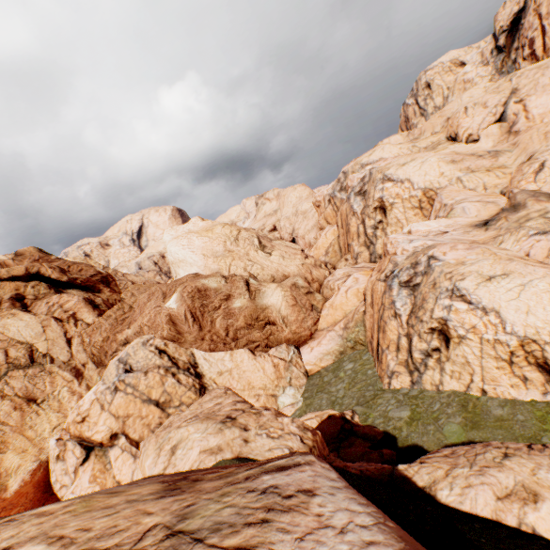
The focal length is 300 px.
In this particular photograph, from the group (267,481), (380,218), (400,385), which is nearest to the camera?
(267,481)

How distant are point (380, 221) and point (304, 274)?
12.7 m

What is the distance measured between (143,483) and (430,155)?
1729 inches

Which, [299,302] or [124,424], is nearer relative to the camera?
[124,424]

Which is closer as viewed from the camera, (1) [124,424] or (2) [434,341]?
(2) [434,341]

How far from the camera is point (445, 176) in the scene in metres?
35.3

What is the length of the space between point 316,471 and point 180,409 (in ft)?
80.3

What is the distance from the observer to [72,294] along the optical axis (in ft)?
120

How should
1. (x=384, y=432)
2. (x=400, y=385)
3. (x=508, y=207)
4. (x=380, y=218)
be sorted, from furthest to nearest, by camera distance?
(x=380, y=218), (x=508, y=207), (x=400, y=385), (x=384, y=432)

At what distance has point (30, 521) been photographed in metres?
3.07

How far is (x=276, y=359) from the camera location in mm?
29686

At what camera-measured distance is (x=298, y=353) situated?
31224 millimetres

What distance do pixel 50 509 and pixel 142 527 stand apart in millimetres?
1327

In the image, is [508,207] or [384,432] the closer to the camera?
[384,432]

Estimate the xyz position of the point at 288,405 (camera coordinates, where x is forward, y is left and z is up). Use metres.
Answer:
(25.67, -1.14, -11.31)

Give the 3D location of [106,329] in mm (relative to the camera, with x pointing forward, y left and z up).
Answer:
(31742, 17917, -5839)

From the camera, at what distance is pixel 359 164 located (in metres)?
56.5

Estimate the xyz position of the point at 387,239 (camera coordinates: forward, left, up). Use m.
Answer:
(26.88, -10.01, 3.14)

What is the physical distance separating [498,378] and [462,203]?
2010 centimetres

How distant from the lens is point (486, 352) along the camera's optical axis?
15902 mm

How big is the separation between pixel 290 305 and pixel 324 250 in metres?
27.8

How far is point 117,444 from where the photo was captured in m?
22.9

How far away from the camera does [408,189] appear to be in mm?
37403
